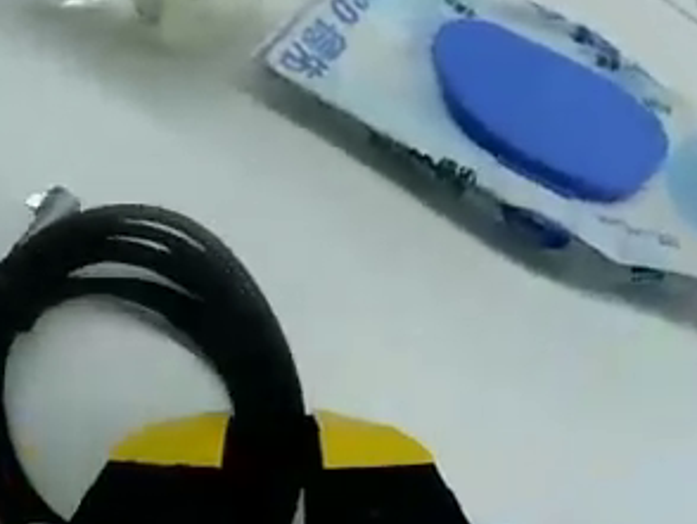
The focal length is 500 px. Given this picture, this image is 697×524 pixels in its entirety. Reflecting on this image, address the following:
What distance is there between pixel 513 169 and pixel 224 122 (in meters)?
0.103

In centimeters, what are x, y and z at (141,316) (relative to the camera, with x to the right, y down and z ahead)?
(-5.8, 1.7, 13.5)

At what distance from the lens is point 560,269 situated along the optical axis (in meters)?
0.160

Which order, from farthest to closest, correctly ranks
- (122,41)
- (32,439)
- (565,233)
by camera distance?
1. (122,41)
2. (565,233)
3. (32,439)

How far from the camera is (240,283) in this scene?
13.0 centimetres

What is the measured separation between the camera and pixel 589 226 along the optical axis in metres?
0.154

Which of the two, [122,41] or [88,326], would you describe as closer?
[88,326]

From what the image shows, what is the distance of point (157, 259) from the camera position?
12.9 centimetres

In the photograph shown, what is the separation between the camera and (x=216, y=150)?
0.162 metres

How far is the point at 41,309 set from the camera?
124 millimetres

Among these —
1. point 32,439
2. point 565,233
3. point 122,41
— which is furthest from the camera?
point 122,41

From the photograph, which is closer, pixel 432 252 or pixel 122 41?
pixel 432 252

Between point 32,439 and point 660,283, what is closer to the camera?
point 32,439

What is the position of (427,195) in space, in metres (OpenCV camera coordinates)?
(0.027, -0.022, 0.166)

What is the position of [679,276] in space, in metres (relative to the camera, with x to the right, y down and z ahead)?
(0.115, 0.009, 0.146)

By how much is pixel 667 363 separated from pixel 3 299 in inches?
8.33

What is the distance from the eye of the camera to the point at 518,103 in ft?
0.577

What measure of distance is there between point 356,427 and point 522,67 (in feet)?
0.518

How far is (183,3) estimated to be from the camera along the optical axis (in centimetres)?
15.6

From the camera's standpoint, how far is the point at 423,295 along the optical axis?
150 millimetres

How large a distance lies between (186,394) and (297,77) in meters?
0.110

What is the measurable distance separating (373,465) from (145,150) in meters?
0.128

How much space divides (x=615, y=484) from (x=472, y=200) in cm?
10.6
